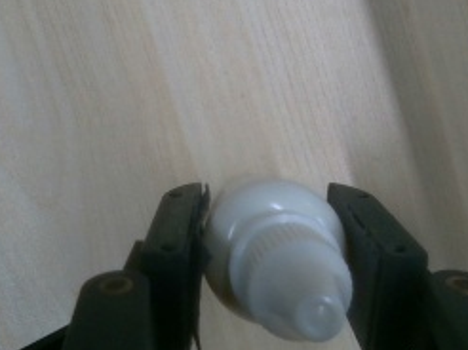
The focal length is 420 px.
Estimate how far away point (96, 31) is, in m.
0.13
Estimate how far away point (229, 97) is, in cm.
13.0
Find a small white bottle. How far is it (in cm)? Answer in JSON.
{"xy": [278, 271], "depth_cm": 7.2}
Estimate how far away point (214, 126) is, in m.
0.13
